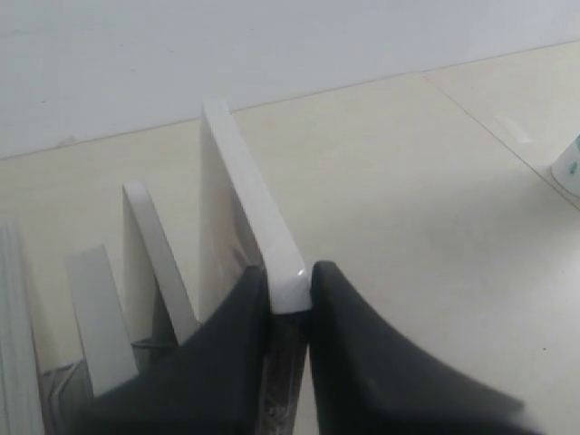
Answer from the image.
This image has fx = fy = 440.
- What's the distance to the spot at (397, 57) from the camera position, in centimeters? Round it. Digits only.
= 75
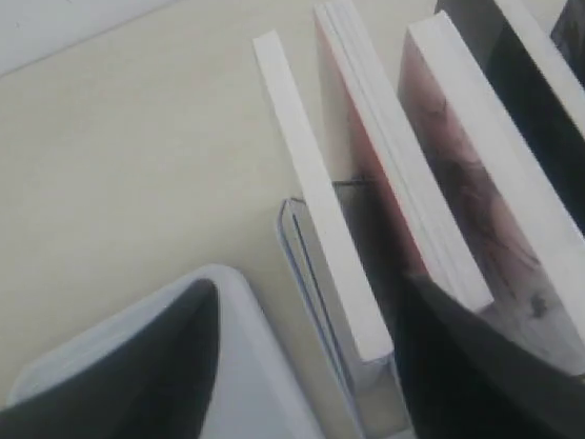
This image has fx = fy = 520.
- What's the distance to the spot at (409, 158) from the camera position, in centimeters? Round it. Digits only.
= 19
